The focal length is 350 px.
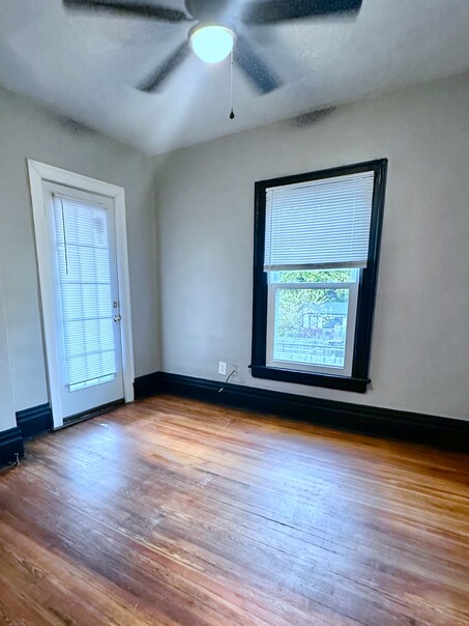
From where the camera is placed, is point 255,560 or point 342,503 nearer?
point 255,560

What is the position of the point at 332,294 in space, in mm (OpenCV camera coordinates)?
(858, -123, 3222)

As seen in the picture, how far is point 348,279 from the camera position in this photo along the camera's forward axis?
10.4 feet

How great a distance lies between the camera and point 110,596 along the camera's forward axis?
4.21ft

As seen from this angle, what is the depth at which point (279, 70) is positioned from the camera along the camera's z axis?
2653mm

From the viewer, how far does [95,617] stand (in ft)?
3.89

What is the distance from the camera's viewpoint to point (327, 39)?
7.71 feet

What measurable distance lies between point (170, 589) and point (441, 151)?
10.8 feet

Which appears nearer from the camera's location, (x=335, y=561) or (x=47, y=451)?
(x=335, y=561)

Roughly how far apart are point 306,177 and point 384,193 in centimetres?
67

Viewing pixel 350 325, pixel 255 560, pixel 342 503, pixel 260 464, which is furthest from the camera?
pixel 350 325

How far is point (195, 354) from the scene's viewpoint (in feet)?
13.1

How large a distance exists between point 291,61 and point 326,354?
217 cm

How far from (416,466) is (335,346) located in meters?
1.15

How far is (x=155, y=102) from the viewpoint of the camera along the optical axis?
2.98 meters

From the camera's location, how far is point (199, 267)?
3.92 m

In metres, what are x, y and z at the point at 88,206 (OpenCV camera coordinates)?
(-1.38, -0.96, 3.38)

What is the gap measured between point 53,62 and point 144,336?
2.46m

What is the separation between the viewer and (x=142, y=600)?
1.27 m

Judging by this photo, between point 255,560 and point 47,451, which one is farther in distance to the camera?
point 47,451

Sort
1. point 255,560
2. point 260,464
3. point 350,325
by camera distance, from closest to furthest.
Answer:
point 255,560
point 260,464
point 350,325

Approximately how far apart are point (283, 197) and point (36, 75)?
2.08m

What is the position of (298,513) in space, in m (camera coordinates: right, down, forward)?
(0.37, 1.16, 1.90)
